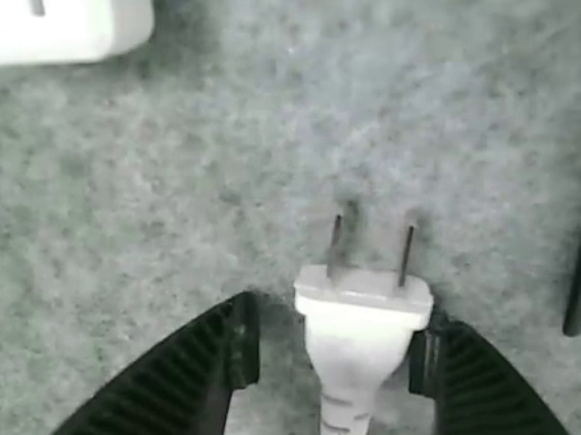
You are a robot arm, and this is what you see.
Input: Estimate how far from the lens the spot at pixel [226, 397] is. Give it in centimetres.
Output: 11.3
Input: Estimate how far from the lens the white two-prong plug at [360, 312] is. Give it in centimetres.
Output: 11.8
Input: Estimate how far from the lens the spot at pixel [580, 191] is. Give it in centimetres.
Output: 10.8
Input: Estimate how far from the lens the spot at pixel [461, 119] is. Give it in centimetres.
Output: 10.5
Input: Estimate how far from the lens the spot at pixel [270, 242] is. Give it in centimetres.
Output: 12.0
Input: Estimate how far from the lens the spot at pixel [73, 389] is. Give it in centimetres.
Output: 14.3
